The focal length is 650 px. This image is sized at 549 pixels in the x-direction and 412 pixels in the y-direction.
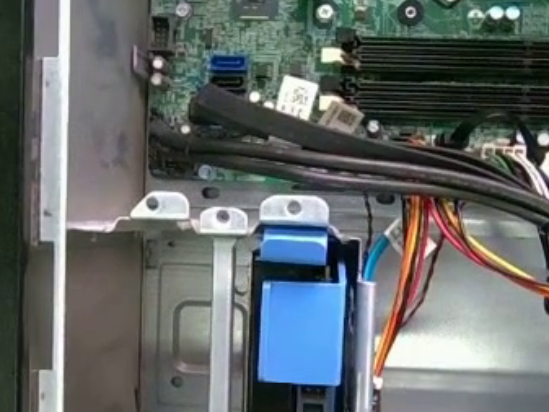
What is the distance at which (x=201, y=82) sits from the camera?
12.06 inches

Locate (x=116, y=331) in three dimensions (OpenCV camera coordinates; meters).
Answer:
(-0.069, 0.055, 0.278)

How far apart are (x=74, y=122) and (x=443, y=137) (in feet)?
0.517

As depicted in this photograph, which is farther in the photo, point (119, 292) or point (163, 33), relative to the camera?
point (163, 33)

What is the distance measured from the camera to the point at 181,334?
32.0cm

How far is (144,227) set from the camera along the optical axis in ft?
0.589

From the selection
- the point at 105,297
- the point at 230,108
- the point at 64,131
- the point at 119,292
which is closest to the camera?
the point at 64,131

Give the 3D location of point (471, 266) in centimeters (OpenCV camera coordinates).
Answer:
(9.7, 3.0, 31.5)

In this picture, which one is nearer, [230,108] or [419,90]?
[230,108]

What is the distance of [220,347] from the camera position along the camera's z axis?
167 millimetres

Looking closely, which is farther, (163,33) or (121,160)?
(163,33)

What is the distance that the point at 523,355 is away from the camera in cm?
31.1

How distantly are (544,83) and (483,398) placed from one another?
0.499 ft

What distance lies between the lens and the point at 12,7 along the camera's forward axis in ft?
0.502

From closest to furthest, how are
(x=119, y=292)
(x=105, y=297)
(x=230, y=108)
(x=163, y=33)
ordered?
(x=230, y=108), (x=105, y=297), (x=119, y=292), (x=163, y=33)

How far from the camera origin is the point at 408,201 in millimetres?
247

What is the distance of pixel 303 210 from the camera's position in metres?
0.163

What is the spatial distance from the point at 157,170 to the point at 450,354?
16.9 cm

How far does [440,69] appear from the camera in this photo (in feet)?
0.969

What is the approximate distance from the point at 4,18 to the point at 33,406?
93 millimetres

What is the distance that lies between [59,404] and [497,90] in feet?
0.751

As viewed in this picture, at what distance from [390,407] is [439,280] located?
0.222 ft

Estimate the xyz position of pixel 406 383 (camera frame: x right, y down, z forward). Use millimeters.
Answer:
(66, 88, 314)
